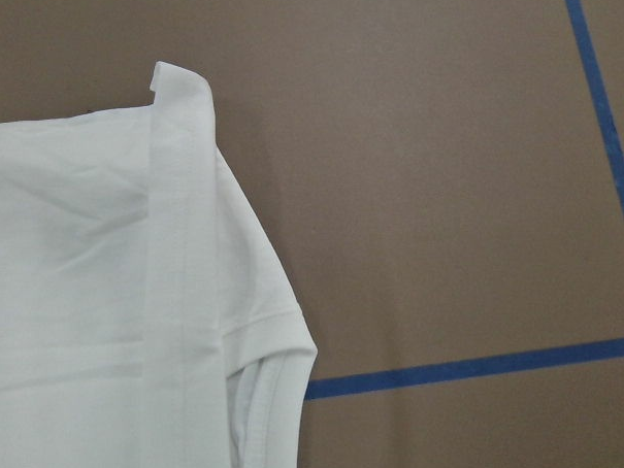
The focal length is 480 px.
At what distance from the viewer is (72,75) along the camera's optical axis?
0.31 metres

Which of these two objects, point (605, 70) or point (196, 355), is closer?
point (196, 355)

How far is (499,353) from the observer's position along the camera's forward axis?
269 mm

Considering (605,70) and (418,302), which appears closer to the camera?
(418,302)

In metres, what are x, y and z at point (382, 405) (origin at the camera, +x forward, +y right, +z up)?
(0.263, 0.039, -0.094)

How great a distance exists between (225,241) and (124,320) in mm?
71

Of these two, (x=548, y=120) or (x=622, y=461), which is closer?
(x=622, y=461)

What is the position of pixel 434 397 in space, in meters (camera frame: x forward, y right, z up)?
(0.264, 0.068, -0.090)

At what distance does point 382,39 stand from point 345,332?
0.19 m

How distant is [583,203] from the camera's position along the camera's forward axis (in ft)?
0.94

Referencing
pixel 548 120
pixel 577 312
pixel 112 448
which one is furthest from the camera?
pixel 548 120

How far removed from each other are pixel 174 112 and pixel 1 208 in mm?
113

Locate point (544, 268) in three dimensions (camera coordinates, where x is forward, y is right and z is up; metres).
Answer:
(0.279, 0.136, -0.020)

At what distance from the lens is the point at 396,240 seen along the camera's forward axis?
283 mm

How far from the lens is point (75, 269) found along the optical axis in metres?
0.27

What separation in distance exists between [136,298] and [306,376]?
0.344 feet

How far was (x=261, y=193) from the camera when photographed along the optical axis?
0.29 m

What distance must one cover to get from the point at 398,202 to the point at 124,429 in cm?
19.9

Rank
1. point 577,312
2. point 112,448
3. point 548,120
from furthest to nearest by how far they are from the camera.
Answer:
point 548,120 → point 577,312 → point 112,448

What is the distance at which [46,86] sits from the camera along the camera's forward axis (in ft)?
1.00

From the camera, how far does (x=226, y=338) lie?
0.860 ft

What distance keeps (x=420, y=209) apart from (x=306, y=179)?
2.79 inches

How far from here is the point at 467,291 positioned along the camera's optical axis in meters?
0.28
